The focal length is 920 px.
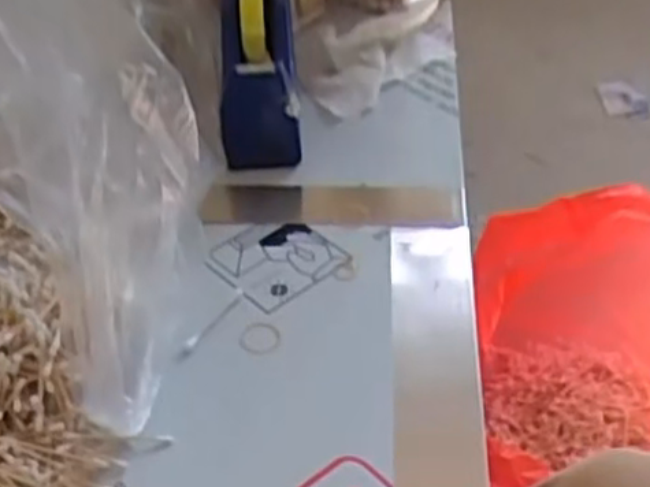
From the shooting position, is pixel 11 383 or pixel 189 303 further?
pixel 189 303

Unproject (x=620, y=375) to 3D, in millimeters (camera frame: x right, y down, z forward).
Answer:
(328, 148, 1010)

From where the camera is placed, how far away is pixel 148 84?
1.839 feet

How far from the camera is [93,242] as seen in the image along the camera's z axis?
0.570 m

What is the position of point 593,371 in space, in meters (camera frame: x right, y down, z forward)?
(0.302, 0.145, 1.024)

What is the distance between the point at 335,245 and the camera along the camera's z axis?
76.8 cm

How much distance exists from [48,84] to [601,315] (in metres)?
0.729

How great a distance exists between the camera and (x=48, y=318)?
25.03 inches

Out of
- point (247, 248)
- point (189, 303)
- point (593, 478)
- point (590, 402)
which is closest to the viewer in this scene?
point (593, 478)

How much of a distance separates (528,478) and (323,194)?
32.9 centimetres

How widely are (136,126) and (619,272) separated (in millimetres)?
638

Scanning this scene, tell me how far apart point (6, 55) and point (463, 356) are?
0.387 m

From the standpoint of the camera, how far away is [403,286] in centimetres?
75.2

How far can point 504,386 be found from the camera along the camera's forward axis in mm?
1064

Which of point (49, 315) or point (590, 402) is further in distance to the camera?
point (590, 402)

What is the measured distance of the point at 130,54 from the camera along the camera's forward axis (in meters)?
0.553

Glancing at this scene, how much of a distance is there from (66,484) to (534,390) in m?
0.595

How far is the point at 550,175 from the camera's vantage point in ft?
5.557

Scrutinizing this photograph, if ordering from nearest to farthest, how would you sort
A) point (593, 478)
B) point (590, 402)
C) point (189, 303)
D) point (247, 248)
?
point (593, 478), point (189, 303), point (247, 248), point (590, 402)

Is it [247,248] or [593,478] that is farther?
[247,248]

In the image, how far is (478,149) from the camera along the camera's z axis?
1.578 metres

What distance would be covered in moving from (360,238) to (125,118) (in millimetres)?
268

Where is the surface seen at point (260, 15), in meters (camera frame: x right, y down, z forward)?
(-0.059, -0.207, 0.884)
